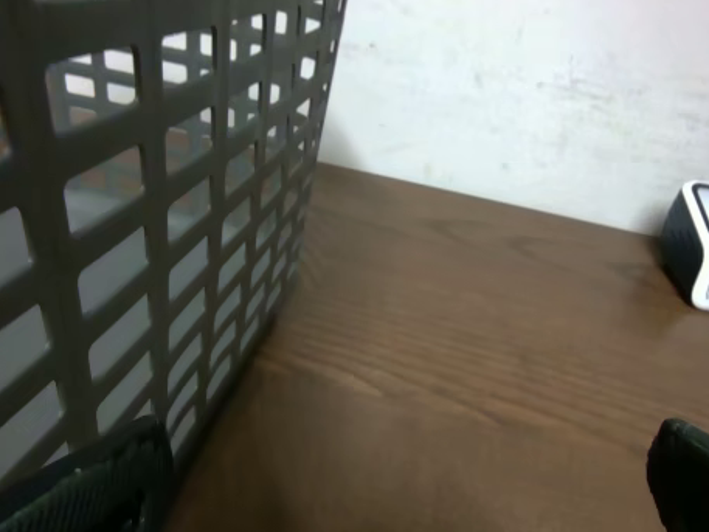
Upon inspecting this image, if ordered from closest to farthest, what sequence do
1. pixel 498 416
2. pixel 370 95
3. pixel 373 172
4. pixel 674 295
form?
pixel 498 416, pixel 674 295, pixel 370 95, pixel 373 172

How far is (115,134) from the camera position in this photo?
105 millimetres

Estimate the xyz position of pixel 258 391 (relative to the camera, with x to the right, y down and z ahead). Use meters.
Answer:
(-0.059, 0.078, 0.320)

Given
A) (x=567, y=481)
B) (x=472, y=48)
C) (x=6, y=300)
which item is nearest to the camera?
(x=6, y=300)

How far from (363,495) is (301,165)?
17.7 centimetres

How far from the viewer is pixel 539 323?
0.407 metres

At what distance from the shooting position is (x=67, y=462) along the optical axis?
0.078m

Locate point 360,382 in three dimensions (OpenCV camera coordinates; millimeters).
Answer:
(5, 77, 334)

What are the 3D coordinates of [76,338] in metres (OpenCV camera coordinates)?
(-0.059, 0.016, 0.113)

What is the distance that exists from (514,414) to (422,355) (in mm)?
76

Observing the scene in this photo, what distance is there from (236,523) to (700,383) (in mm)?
345

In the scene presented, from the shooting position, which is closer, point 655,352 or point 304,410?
point 304,410

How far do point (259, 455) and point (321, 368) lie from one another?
2.98 inches

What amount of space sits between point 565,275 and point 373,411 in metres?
0.265

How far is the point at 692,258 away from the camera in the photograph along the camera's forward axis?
44.3 cm

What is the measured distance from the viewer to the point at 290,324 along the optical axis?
376 mm

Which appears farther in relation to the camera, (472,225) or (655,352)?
(472,225)

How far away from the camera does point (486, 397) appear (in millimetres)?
332

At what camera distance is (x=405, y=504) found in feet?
0.864

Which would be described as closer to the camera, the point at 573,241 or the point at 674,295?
the point at 674,295

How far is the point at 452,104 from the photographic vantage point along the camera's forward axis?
1.850 ft

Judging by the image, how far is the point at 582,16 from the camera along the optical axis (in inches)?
19.02

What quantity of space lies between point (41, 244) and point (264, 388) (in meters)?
0.240
